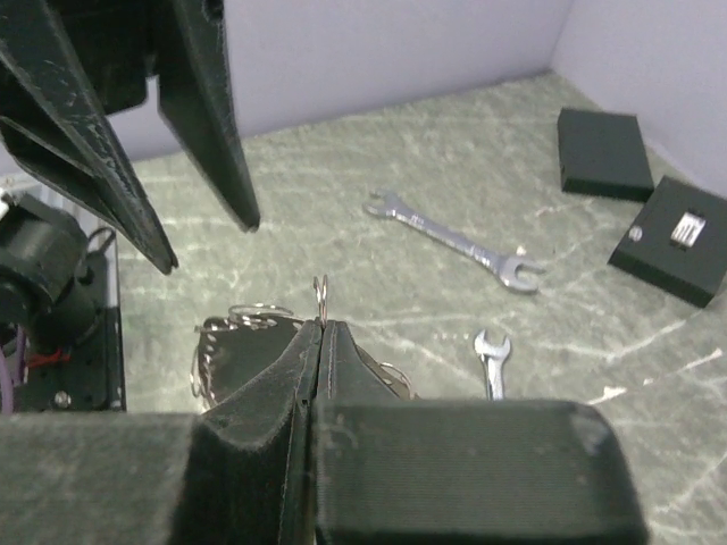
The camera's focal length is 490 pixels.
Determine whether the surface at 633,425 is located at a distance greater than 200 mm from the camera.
Yes
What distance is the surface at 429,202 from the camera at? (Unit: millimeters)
The depth is 612 mm.
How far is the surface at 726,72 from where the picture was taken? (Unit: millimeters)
About 574 mm from the camera.
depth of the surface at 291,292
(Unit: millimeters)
It's about 521 mm away.
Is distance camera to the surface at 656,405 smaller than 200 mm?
No
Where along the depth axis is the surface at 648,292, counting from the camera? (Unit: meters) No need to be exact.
0.52 m.
